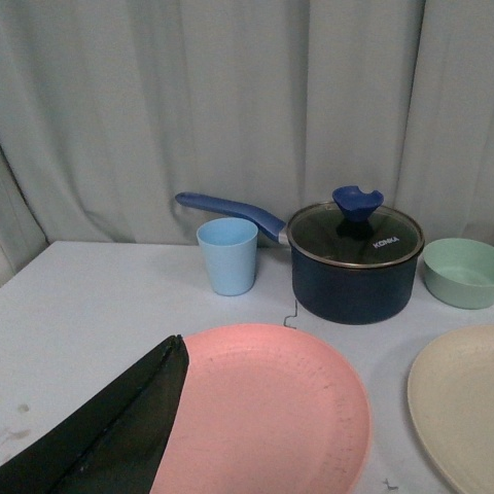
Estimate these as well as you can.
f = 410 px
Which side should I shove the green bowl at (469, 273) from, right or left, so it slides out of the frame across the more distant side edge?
Right.
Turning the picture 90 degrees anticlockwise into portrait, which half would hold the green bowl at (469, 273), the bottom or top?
Top.
